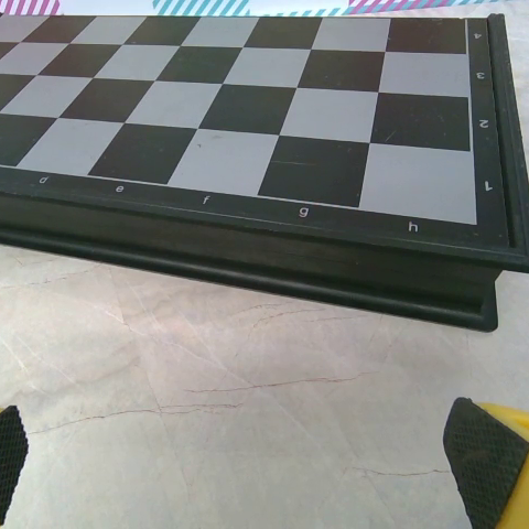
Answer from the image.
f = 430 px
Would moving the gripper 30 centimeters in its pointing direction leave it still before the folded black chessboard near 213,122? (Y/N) N
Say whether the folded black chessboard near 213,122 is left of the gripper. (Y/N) Y
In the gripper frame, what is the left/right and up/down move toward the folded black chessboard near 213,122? 1.0 centimeters left, 4.2 centimeters up
